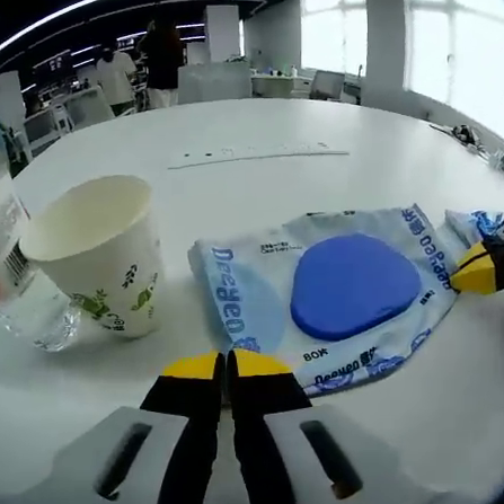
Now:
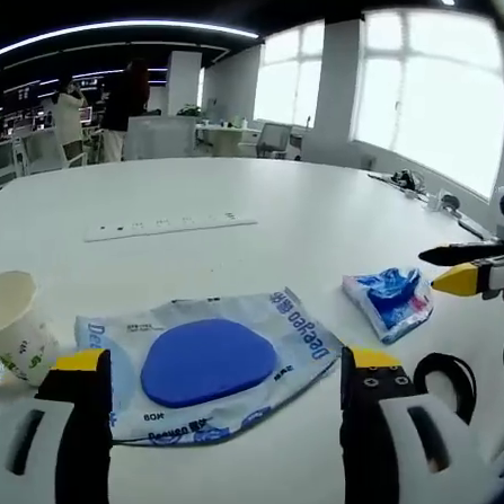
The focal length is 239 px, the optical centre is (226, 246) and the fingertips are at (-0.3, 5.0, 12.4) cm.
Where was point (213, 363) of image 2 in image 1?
[369, 282]
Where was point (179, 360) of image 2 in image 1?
[334, 280]
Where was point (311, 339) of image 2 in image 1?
[440, 271]
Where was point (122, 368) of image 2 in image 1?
[263, 299]
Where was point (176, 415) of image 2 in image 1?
[342, 348]
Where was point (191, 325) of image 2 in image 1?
[332, 241]
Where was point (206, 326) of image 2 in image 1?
[349, 242]
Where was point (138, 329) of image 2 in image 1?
[273, 250]
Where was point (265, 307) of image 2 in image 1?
[399, 225]
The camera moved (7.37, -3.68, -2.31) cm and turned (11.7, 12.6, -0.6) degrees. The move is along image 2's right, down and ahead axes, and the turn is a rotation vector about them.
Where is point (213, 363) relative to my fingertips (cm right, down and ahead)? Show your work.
Match in image 1: (369, 282)
Lens distortion: too large to triangulate
Depth by eye ≈ 17.1 cm
Right of the camera ≈ -1.0 cm
Down from the camera ≈ 9.2 cm
From the fingertips = (right, down, depth) − fingertips = (-1.0, 9.2, 17.1) − (-0.3, 5.0, 12.4) = (-0.7, 4.2, 4.7) cm
Would the fingertips close on that exact spot? no
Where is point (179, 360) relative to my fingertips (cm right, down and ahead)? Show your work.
Match in image 1: (334, 280)
Lens distortion: too large to triangulate
Depth by eye ≈ 16.9 cm
Right of the camera ≈ -3.6 cm
Down from the camera ≈ 8.9 cm
From the fingertips = (right, down, depth) − fingertips = (-3.6, 8.9, 16.9) − (-0.3, 5.0, 12.4) = (-3.3, 3.9, 4.5) cm
Would the fingertips close on that exact spot? no
